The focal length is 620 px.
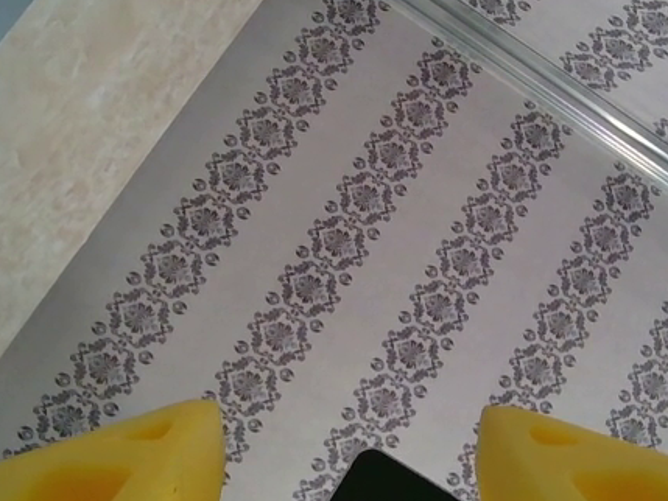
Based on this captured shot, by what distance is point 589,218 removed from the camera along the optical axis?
2.374 feet

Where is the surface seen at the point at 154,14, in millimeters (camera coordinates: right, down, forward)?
(-117, -154, 391)

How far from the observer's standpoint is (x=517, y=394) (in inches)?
27.25

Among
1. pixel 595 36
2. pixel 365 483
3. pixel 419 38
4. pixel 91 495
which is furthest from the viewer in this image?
pixel 419 38

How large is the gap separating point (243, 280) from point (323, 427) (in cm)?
17.5

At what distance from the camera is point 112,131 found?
17.84 inches

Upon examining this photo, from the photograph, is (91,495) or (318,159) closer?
(91,495)

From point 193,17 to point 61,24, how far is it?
0.176 m

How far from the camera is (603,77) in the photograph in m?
0.672

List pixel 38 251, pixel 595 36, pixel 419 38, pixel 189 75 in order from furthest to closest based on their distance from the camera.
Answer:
pixel 419 38 → pixel 595 36 → pixel 189 75 → pixel 38 251

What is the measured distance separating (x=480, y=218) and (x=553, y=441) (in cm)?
64.3

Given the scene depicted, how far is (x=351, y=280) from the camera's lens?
26.61 inches

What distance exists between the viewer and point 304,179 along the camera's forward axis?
678 millimetres

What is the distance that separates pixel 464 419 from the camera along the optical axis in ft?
2.235

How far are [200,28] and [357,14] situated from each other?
27.2 cm

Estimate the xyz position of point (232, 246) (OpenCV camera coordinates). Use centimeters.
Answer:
(-10.8, -0.5, 65.9)

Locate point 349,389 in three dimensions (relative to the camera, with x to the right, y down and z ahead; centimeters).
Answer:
(1.7, 14.8, 66.5)

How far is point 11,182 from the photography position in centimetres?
35.6

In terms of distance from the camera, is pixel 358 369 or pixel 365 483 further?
pixel 358 369

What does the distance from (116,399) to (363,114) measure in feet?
1.317

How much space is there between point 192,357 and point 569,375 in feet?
1.378

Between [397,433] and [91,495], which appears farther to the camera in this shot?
[397,433]

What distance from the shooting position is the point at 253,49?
2.228 feet
